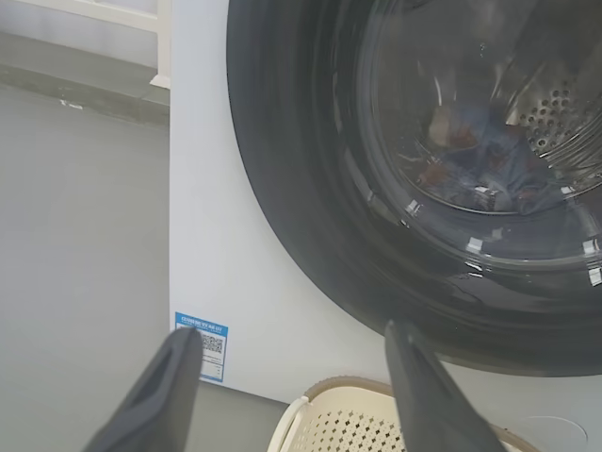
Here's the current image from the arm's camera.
Of the two, point [259, 11] and point [331, 112], the farther is point [331, 112].
Measured from the camera, the closer of point [61, 368] and point [195, 19] is point [195, 19].
In this image, point [113, 96] is behind point [356, 300] by roughly 701 millimeters.
